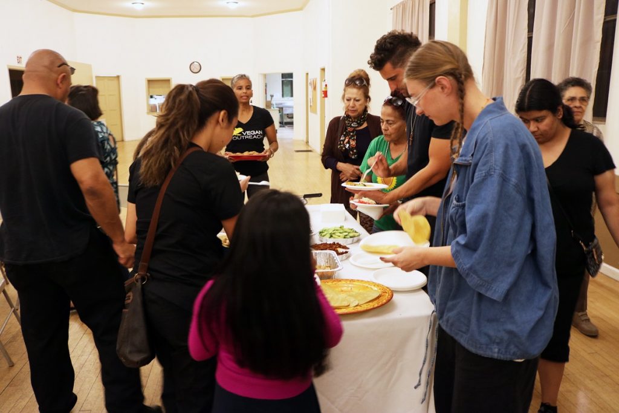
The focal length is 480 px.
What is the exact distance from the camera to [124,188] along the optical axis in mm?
4520

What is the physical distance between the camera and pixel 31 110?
1.89 metres

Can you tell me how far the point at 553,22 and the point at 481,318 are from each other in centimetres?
425

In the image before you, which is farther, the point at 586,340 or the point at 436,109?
the point at 586,340

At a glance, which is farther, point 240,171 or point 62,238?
point 240,171

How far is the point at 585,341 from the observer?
120 inches

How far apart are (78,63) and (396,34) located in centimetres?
1409

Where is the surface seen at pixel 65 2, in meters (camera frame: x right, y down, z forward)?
(-6.81, -5.71, 13.41)

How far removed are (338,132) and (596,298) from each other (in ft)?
7.74

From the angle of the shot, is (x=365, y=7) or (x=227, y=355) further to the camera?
(x=365, y=7)

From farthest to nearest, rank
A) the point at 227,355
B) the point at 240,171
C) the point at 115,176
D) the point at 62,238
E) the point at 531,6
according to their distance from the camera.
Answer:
the point at 531,6
the point at 240,171
the point at 115,176
the point at 62,238
the point at 227,355

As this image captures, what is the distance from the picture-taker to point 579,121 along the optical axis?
286 centimetres

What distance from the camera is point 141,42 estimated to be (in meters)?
15.7

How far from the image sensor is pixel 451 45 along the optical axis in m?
1.33

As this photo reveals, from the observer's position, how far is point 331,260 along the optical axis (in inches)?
86.0

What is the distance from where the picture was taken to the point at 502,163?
1.19m

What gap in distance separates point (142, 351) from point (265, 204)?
34.0 inches

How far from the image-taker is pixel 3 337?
10.5ft

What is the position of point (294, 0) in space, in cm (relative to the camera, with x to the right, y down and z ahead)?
(-44, -585, 1362)

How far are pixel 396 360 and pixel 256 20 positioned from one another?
51.2 feet

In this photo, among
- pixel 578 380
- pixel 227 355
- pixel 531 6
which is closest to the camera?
pixel 227 355

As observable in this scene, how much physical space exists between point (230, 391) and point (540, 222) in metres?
0.90

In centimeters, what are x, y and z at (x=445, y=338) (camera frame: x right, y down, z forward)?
(45, 44, 159)
